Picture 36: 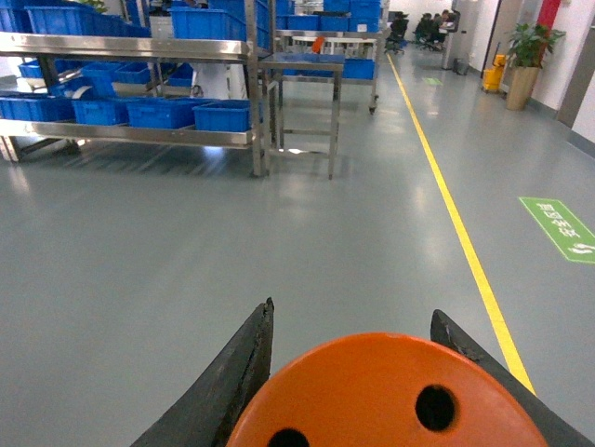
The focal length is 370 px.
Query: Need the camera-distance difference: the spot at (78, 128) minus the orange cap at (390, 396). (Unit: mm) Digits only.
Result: 2460
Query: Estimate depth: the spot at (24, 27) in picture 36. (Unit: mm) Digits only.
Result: 2300
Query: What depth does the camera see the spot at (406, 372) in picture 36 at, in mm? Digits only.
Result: 62
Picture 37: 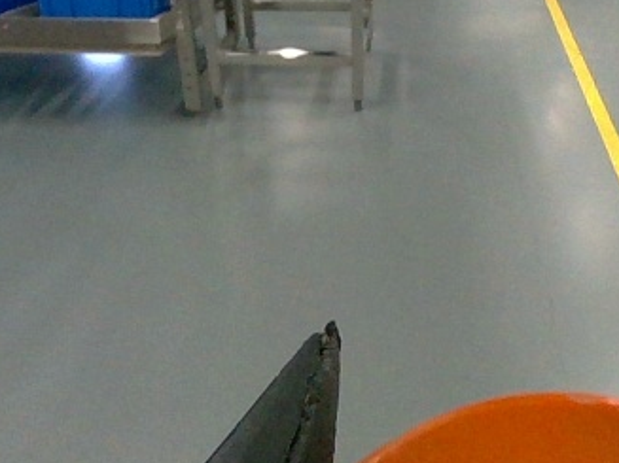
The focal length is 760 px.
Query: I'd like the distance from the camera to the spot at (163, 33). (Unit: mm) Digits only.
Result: 2259
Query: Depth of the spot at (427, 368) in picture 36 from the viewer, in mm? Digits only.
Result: 61
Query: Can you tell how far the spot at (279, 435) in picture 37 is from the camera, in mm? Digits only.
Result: 77
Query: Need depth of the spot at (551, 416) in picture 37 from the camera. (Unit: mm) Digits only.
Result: 63
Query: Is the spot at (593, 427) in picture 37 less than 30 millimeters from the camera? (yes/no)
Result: no
